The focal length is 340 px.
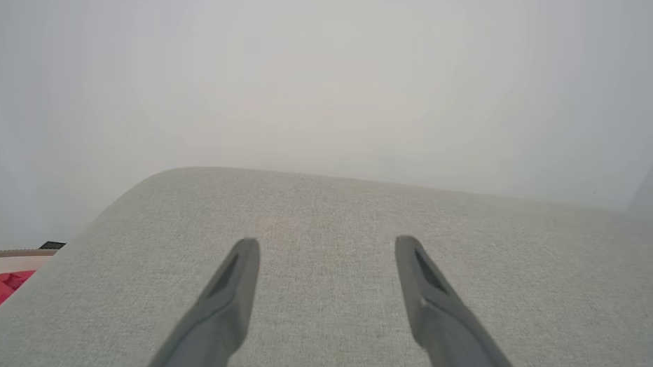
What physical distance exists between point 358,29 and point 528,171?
46.9 centimetres

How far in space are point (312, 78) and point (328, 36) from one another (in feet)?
0.266

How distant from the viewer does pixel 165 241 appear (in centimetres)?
35.8

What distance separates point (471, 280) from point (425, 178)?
1.444ft

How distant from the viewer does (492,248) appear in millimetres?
373

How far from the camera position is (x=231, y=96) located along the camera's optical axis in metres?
0.682

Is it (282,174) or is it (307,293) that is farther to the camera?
(282,174)

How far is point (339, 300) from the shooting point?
11.50 inches

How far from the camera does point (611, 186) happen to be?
0.739 meters

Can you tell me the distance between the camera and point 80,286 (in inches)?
11.90

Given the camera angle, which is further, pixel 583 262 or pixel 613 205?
pixel 613 205

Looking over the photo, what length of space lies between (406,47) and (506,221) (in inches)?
14.21

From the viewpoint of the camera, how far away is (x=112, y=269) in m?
0.323

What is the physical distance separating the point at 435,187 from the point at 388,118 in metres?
0.192

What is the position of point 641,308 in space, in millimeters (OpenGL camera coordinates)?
(301, -120, -311)

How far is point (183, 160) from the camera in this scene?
753mm

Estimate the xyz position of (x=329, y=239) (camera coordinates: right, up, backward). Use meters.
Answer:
(0.003, -0.059, -0.368)

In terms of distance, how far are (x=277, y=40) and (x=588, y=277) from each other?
22.93 inches

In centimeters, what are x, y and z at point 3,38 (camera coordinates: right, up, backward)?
(-62.2, 28.0, -64.3)

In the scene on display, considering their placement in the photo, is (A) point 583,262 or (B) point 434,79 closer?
(A) point 583,262

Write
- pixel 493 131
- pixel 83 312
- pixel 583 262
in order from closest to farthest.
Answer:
pixel 83 312 < pixel 583 262 < pixel 493 131

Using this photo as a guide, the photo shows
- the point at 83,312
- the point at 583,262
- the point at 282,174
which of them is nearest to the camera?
the point at 83,312

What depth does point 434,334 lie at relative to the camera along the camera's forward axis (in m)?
0.074
